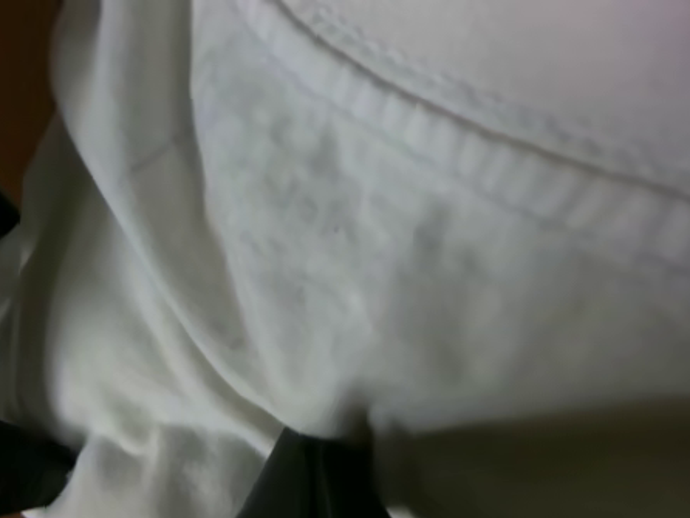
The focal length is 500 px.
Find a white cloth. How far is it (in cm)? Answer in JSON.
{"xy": [311, 254], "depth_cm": 10.6}
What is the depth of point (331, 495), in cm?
6.6
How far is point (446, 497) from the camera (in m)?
0.093
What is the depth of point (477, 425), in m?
0.091
